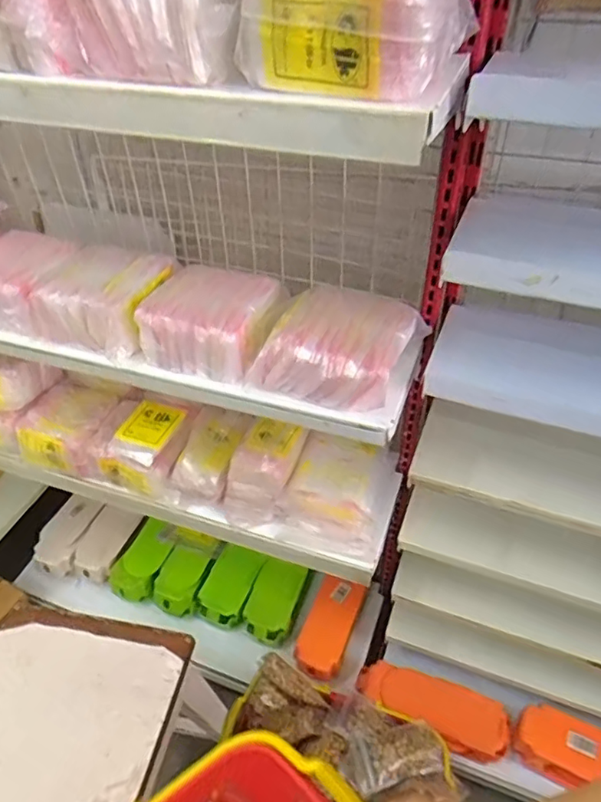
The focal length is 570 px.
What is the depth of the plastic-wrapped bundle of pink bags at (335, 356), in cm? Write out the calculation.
Edge pixels: (245, 381), (425, 324)
Actual size ≈ 25.4 cm
Size in the image = sqrt((425 - 245)^2 + (381 - 324)^2) = 189 px
Distance from the camera = focal length * actual size / size in the image = 570 * 25.4 / 189 = 76.6 cm
